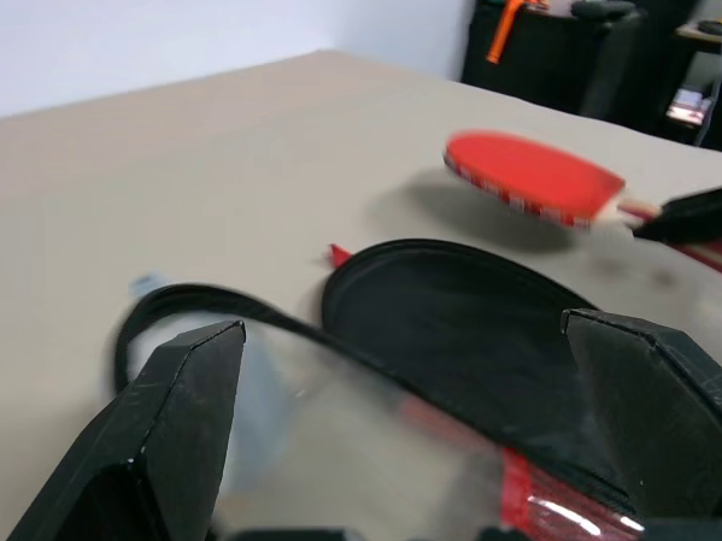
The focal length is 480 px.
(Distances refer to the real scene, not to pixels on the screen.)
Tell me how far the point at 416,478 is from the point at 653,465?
153mm

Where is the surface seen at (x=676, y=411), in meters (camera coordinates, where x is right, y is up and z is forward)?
(0.046, -0.021, 0.069)

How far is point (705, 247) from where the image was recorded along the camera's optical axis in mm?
328

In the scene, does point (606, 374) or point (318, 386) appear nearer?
point (606, 374)

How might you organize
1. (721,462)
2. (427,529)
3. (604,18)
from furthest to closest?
(604,18) → (427,529) → (721,462)

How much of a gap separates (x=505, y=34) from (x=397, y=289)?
996mm

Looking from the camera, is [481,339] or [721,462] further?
[481,339]

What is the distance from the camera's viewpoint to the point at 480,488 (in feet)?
0.685

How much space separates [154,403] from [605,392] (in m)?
0.078

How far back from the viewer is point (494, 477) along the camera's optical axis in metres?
0.212

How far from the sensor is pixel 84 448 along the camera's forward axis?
5.9 cm

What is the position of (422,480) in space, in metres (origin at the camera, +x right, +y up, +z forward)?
(0.028, -0.095, 0.212)

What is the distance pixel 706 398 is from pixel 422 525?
0.161m

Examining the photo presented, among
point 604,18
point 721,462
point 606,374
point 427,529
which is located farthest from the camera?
point 604,18

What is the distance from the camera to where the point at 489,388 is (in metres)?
0.253

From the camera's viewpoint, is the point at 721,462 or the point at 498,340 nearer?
the point at 721,462

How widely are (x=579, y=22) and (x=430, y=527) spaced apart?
1.059m

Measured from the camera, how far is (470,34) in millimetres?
1184

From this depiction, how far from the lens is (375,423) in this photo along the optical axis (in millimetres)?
231

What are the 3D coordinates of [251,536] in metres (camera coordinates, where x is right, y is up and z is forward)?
(-0.012, -0.029, 0.051)

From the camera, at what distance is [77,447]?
0.196 ft

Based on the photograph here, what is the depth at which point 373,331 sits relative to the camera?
0.905ft
